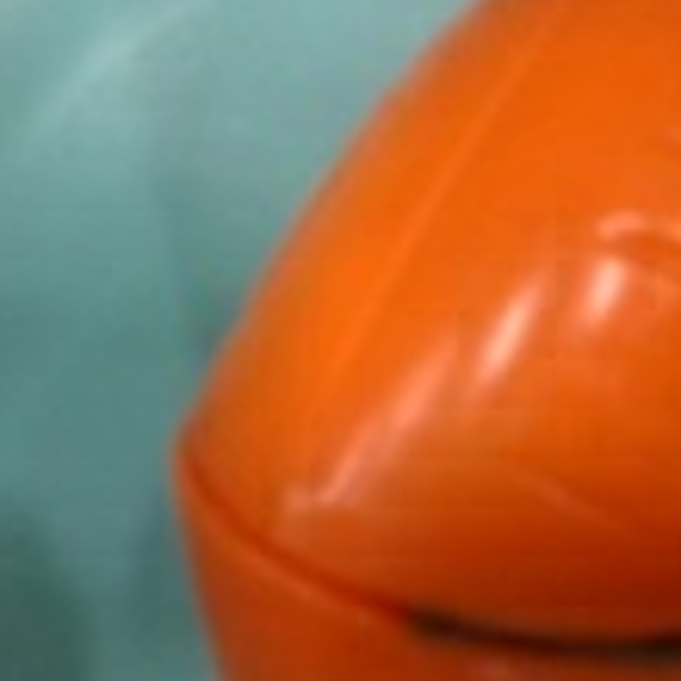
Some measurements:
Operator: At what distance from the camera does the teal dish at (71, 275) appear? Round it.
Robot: 0.07 metres
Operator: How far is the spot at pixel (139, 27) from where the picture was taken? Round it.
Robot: 0.07 metres
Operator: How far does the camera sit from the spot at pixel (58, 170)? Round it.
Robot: 0.07 metres
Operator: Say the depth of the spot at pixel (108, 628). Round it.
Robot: 0.08 metres
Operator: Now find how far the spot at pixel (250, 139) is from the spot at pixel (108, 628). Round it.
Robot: 0.04 metres
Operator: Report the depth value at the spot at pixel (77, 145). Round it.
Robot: 0.07 metres
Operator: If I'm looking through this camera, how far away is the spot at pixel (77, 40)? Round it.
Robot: 0.07 metres
